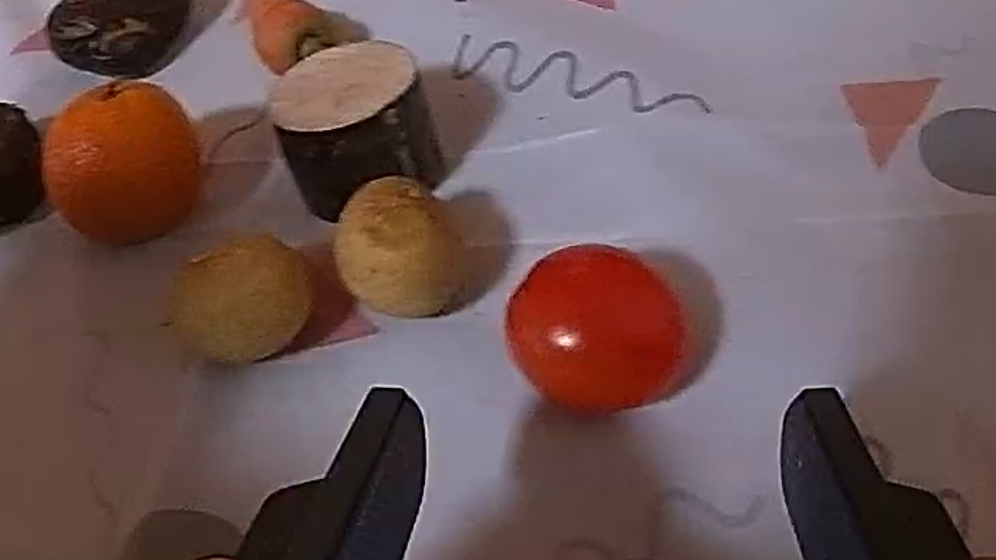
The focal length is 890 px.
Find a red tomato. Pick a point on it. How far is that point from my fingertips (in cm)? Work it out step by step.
Where the fingertips would meet: pixel (605, 414), depth ≈ 12.9 cm
Red tomato: pixel (591, 311), depth ≈ 14.4 cm
Ahead = object depth - fingertip depth = 14.4 - 12.9 = 1.5 cm
Right of the fingertips ≈ -0.2 cm
Down from the fingertips ≈ -1.3 cm
Straight-line distance = √(ahead² + right² + down²) = √(1.5² + (-0.2)² + (-1.3)²) = 2.0 cm
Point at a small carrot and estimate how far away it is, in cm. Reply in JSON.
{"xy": [286, 25], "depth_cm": 22.3}
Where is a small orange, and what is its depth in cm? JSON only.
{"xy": [117, 148], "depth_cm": 17.6}
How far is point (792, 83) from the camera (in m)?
0.21
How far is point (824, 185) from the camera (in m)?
0.19
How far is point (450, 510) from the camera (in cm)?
14.2
